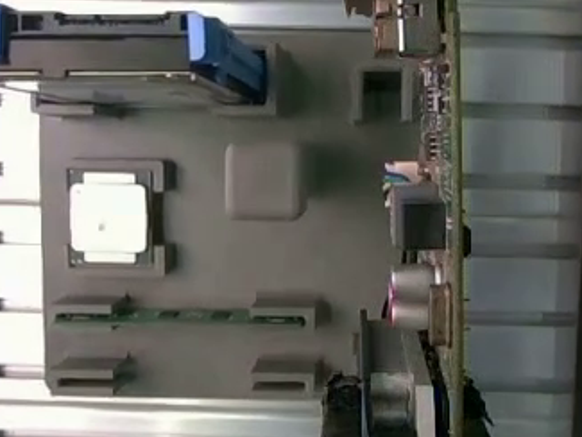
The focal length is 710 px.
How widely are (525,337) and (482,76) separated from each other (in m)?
0.152

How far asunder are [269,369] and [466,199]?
14.6cm

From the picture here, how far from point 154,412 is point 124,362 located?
0.037m

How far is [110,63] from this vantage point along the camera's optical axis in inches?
9.98

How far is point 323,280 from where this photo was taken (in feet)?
1.324

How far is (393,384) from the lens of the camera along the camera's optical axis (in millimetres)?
122

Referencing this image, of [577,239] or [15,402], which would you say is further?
[15,402]

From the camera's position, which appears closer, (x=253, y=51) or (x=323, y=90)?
(x=253, y=51)

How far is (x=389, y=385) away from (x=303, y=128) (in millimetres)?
286

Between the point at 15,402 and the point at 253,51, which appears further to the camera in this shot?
the point at 15,402

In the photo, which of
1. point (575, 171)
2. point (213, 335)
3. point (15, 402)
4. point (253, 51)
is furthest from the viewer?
point (15, 402)

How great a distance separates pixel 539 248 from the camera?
39.2 cm

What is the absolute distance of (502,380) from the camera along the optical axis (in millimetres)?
401

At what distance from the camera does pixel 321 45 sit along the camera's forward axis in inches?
15.43

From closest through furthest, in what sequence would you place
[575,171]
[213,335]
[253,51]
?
[253,51] → [575,171] → [213,335]

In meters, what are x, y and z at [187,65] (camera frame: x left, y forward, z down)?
(0.036, 0.250, -0.054)

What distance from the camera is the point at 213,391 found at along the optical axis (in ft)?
1.368

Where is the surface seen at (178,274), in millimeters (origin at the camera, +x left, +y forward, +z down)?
(63, 412, 32)

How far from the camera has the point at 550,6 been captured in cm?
37.8

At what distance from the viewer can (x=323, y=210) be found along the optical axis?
40.0cm

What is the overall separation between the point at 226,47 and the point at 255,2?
14.2cm

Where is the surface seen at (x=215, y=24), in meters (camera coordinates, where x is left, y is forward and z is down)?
(0.025, 0.245, -0.067)

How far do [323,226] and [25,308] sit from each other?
0.601ft
